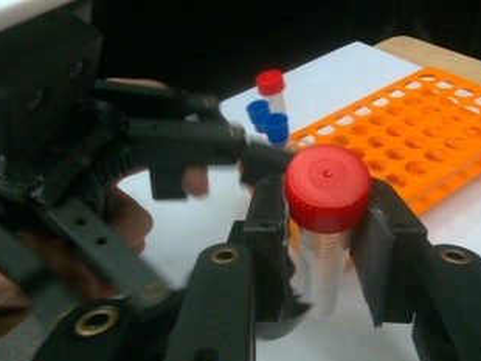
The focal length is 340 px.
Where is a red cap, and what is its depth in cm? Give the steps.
Location: (326, 174)
Edges: (327, 144), (327, 233)
Span in the image = 233 - 144 = 89 px
Physical span ~ 1.9 cm
Depth = focal length * physical span / span in the image = 340 * 1.9 / 89 = 7.3 cm
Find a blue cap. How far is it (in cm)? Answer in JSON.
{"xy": [258, 112], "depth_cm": 22.6}
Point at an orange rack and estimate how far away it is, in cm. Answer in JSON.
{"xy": [432, 129], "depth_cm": 29.5}
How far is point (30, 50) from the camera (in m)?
0.11
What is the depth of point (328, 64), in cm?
50.5
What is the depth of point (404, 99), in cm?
32.9
